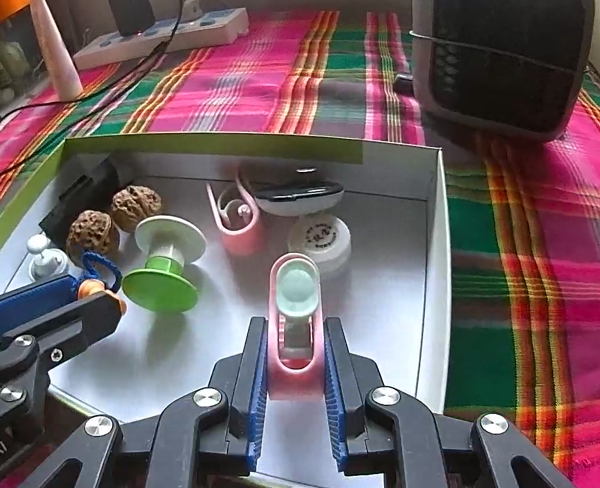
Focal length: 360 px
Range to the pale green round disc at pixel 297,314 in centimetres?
About 11.1 centimetres.

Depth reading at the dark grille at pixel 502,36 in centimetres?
About 15.5 centimetres.

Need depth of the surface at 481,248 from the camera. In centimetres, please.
About 16.1 centimetres.

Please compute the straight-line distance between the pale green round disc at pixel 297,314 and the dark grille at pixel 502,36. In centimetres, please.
About 18.9 centimetres.

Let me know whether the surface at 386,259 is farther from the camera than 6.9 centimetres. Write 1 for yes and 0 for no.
1

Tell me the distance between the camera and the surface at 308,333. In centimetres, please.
About 11.1 centimetres.

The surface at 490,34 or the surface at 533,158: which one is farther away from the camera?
The surface at 533,158.

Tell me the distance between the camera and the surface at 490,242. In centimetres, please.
About 16.2 centimetres.

